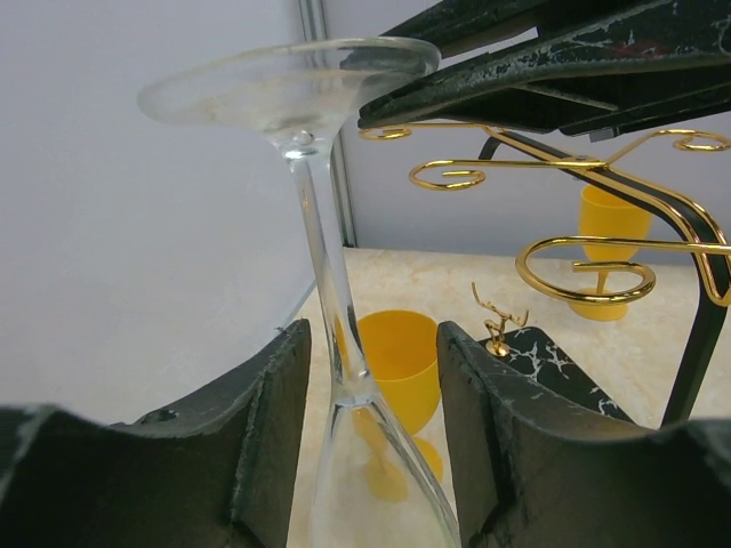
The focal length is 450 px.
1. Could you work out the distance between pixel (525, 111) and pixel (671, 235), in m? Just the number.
0.708
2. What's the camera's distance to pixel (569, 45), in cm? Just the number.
9.2
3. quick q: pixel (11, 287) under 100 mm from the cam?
Nope.
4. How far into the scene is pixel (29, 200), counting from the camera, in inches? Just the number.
12.9
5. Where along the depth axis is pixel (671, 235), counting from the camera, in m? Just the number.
0.702
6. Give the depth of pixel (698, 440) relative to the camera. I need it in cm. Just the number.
3.3
